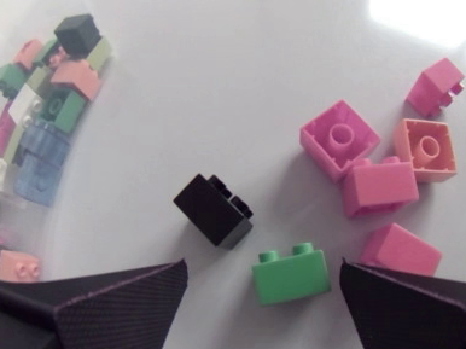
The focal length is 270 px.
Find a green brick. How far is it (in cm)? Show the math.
Pixel: (291, 278)
Edge pixels: (255, 281), (324, 265)
Apparent span = √((324 - 255)² + (281 - 265)²) = 71 px
True span ≈ 3.1 cm
Distance = focal length · true span / apparent span = 270 · 3.1 / 71 = 11.8 cm
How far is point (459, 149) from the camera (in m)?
0.150
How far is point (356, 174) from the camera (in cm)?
12.1
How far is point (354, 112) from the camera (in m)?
0.137
